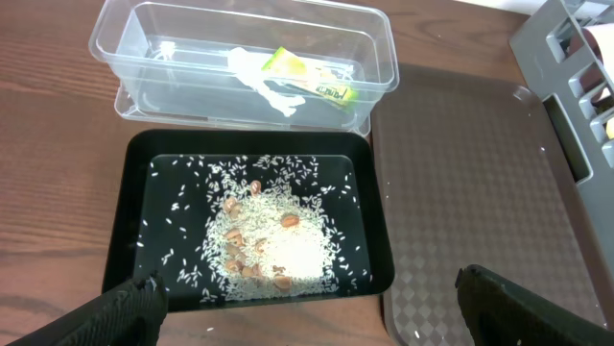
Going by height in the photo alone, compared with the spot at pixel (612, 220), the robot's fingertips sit lower.
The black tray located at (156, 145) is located 320mm from the end effector's fingertips.
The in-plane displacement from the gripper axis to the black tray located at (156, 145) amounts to 175mm left and 55mm down.
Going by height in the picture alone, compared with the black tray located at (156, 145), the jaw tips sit lower.
